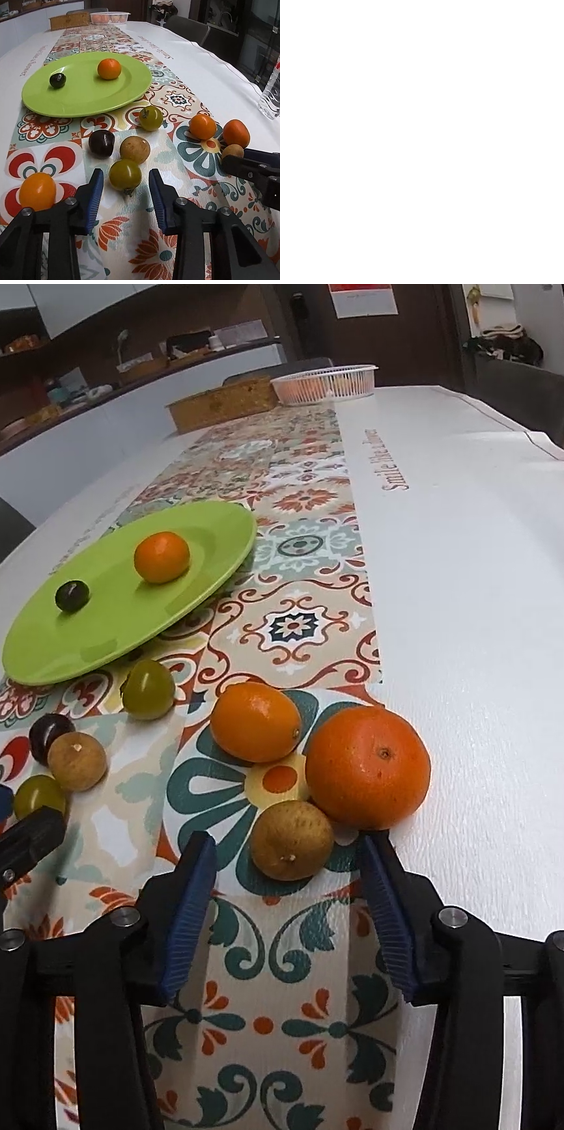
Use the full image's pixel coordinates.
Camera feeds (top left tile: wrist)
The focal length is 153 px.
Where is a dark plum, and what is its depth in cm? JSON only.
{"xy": [102, 143], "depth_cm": 14.1}
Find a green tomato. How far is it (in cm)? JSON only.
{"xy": [125, 174], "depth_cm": 11.6}
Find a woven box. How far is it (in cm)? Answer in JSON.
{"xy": [69, 22], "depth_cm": 71.0}
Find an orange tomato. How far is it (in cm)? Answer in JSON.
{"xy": [38, 191], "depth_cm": 9.9}
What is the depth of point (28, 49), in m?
0.46
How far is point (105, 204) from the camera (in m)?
0.12
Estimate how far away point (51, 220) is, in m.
0.06
